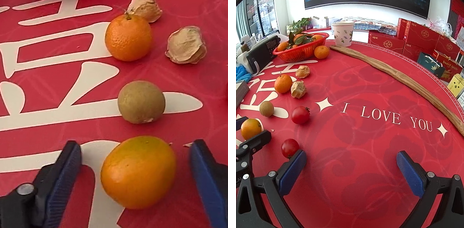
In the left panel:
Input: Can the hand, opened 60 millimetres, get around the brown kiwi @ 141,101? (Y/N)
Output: Y.
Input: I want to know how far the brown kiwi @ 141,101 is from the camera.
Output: The brown kiwi @ 141,101 sits about 0.121 metres away.
